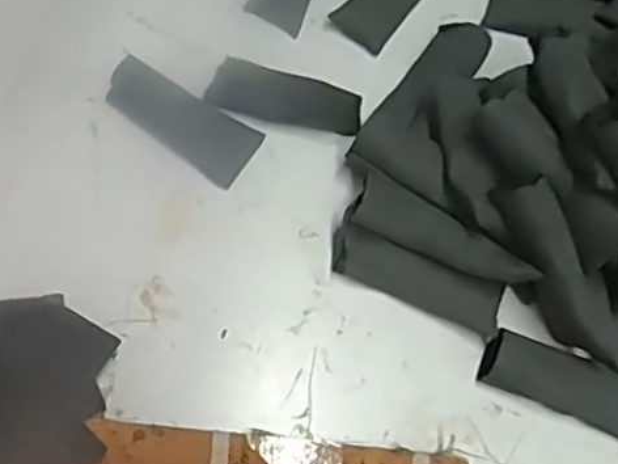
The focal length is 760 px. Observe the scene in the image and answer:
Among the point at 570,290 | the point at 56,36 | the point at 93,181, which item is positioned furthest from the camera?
the point at 56,36

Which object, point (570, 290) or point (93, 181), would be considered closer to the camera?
point (570, 290)

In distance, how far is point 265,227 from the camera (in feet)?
1.579

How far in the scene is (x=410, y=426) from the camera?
0.443m

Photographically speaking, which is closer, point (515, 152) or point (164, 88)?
point (515, 152)

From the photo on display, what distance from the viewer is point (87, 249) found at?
0.455m

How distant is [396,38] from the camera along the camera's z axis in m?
0.557

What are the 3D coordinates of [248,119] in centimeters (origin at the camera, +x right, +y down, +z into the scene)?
(-4.3, -7.4, 50.7)

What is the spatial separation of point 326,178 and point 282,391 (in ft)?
0.470

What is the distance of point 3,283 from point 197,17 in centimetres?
23.8

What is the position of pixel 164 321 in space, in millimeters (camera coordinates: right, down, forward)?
(-87, 54, 444)

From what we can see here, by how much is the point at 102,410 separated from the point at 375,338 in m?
0.166

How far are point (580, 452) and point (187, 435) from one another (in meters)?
0.218

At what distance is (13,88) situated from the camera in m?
0.499

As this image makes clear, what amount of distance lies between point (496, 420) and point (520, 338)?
0.160 ft

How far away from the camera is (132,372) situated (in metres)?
0.428

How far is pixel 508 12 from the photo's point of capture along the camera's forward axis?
1.891ft

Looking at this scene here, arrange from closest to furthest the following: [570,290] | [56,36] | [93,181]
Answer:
[570,290], [93,181], [56,36]

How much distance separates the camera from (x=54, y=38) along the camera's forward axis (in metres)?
0.525

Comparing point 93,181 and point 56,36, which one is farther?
point 56,36

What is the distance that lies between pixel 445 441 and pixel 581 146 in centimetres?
17.2

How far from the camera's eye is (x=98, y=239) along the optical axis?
0.459 metres

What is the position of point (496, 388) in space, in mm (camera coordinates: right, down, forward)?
(104, 91, 459)
